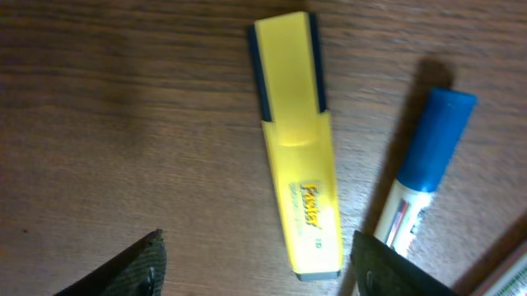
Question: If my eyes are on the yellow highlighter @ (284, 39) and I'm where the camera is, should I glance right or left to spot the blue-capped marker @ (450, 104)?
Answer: right

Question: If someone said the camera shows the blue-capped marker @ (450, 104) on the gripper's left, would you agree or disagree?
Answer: disagree

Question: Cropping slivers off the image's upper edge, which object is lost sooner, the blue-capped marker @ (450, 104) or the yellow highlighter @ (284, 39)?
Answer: the yellow highlighter

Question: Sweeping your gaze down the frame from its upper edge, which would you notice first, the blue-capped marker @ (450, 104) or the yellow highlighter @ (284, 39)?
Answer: the yellow highlighter

